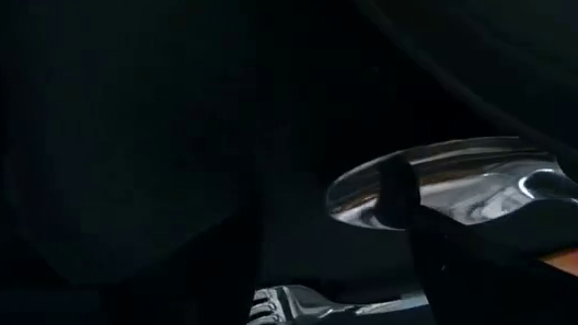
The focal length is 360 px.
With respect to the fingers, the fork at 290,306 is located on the left.
